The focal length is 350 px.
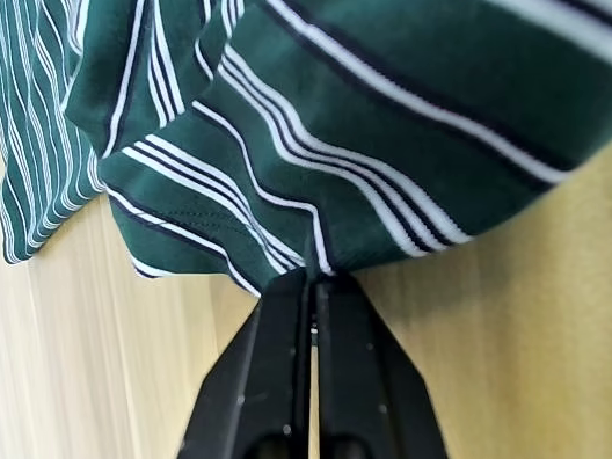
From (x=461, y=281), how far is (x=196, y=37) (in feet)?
0.34

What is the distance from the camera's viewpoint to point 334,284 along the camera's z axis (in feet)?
0.27

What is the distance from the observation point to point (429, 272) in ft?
0.26

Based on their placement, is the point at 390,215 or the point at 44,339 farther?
the point at 44,339

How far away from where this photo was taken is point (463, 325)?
7.7 cm

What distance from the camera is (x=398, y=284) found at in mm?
84

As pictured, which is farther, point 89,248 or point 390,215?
point 89,248

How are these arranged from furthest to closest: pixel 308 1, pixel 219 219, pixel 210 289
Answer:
pixel 210 289 → pixel 219 219 → pixel 308 1

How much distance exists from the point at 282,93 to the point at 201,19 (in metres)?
0.05

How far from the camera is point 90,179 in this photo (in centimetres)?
16.7

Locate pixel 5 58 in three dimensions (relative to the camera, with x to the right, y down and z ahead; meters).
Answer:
(-0.200, -0.114, 0.234)

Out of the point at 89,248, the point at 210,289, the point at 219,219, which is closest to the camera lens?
the point at 219,219

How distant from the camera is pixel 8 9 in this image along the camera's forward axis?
22.1cm

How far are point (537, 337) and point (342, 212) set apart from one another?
46 mm

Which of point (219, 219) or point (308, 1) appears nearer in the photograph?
point (308, 1)

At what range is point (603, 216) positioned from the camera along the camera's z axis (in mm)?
61

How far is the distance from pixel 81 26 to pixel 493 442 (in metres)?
0.18

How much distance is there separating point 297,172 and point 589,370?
2.69 inches

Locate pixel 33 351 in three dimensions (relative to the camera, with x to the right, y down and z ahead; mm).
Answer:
(-213, 95, 272)

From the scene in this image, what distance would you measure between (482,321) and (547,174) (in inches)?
1.28

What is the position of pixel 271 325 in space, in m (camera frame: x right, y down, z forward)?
(-0.007, 0.019, 0.069)

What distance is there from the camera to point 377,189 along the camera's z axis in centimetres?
7.1

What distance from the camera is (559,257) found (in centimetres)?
6.6
